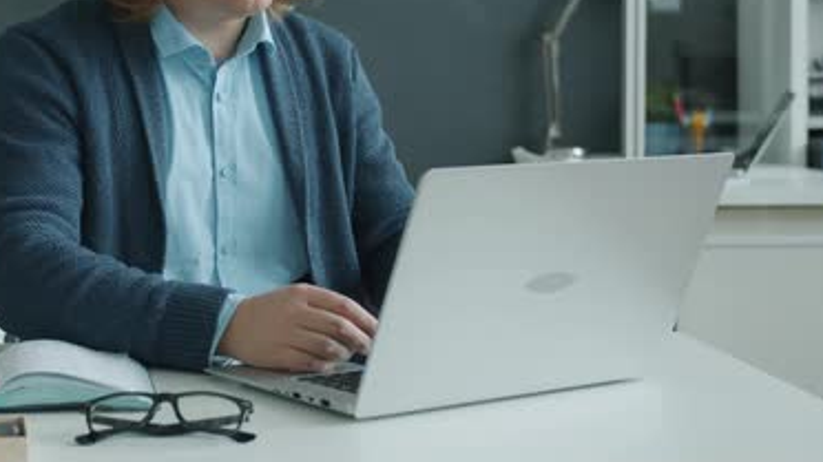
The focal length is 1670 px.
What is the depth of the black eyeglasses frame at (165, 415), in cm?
136.5
